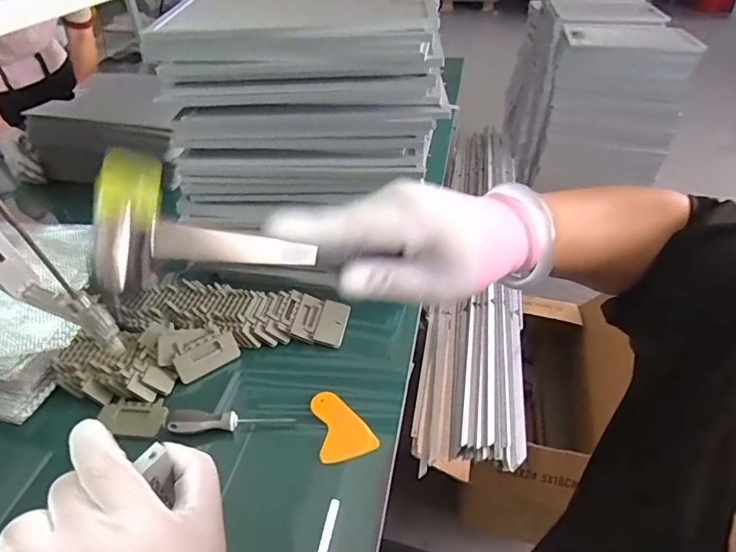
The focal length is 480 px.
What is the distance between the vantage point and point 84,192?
1113mm

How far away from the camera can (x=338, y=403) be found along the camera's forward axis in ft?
2.06

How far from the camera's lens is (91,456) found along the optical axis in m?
0.24

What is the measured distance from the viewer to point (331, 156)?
63.9 cm

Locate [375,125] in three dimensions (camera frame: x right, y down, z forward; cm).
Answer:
(1.0, -19.2, 62.0)

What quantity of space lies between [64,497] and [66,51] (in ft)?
5.37

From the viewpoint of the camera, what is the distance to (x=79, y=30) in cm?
135.7

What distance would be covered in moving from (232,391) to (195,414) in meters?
0.44

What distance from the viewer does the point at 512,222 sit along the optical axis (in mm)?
312

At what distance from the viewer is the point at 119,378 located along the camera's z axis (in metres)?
0.64

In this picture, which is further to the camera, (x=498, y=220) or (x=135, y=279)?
(x=498, y=220)

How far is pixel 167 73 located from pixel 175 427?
1.416 feet

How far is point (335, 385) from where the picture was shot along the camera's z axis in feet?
3.11

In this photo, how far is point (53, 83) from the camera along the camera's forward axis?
1.48 metres

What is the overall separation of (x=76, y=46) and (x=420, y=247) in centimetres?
152.8

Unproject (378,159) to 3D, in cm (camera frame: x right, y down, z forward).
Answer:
(1.4, -15.4, 64.0)

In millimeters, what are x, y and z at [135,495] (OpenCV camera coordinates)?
(-117, 111, 244)

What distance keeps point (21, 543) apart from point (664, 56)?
148.2 centimetres

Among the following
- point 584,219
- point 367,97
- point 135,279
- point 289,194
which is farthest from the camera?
point 289,194

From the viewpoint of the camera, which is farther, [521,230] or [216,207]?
[216,207]

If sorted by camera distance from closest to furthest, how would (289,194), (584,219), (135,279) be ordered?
(135,279), (584,219), (289,194)

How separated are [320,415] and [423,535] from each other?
728 millimetres
